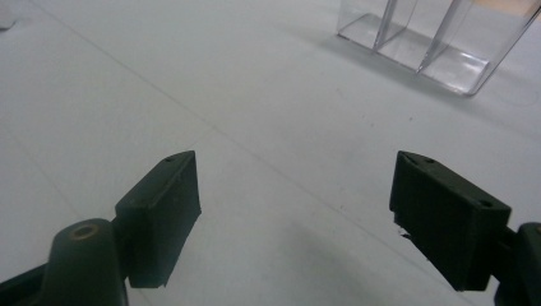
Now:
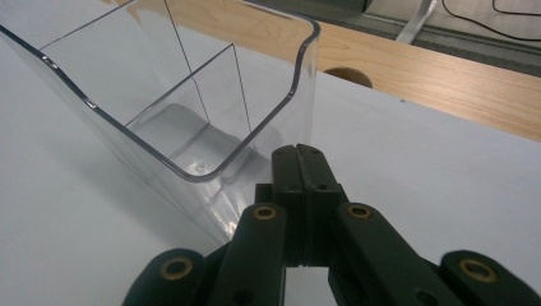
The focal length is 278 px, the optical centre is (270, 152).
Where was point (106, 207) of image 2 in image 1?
[254, 21]
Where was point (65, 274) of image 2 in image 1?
[238, 42]
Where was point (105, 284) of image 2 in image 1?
[262, 47]
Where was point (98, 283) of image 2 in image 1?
[259, 46]
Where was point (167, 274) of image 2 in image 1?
on the gripper
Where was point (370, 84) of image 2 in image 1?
out of view
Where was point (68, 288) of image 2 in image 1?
[241, 47]
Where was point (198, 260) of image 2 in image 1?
on the gripper
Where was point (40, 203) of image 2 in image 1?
[211, 17]
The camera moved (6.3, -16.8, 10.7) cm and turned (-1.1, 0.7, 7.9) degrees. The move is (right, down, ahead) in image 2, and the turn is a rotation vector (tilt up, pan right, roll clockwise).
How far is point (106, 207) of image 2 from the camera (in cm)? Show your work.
Match in image 1: (254, 21)
Lens distortion: small
Corrected for the turn = (254, 21) rotated by (1.1, -0.7, -7.9) degrees = (232, 18)
Parallax in y = 18 - 207 = -189 px
Pixels from centre = 18 - 152 = -134 px
Depth = (focal length × move down - pixels from centre × move ahead) / parallax = (278 × (-16.8) - (-134) × 10.7) / (-189) = (-4670.4 - (-1433.8)) / (-189) = -3236.6 / (-189) = 17.1 cm
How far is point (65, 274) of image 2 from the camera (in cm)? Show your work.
Match in image 1: (238, 42)
Lens distortion: small
Corrected for the turn = (238, 42) rotated by (1.1, -0.7, -7.9) degrees = (219, 41)
Parallax in y = 41 - 274 = -233 px
Pixels from centre = 41 - 152 = -111 px
Depth = (focal length × move down - pixels from centre × move ahead) / parallax = (278 × (-16.8) - (-111) × 10.7) / (-233) = (-4670.4 - (-1187.7)) / (-233) = -3482.7 / (-233) = 14.9 cm
